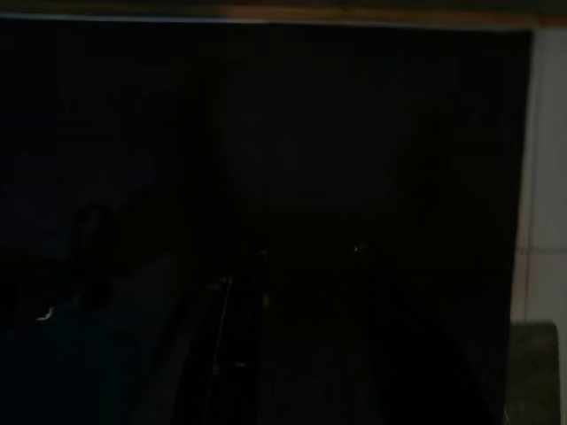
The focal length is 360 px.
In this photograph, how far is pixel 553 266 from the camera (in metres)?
0.657

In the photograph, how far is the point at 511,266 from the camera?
26.08 inches

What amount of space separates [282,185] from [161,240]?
258 millimetres

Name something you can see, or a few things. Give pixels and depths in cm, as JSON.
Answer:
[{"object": "floor", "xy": [540, 178], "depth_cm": 65.4}]

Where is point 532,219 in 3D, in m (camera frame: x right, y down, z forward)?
(0.466, 0.024, 0.659)

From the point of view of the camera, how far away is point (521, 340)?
26.34 inches

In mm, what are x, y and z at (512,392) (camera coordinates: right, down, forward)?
(439, 356, 675)

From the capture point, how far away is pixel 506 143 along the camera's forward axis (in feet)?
2.138

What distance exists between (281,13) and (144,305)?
587 mm

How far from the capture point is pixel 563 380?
2.186 feet

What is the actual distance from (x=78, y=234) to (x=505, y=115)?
0.830 m

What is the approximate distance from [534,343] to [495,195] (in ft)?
0.956

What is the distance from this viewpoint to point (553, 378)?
0.668m

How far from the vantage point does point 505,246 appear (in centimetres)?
66.2

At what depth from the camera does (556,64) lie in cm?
64.2
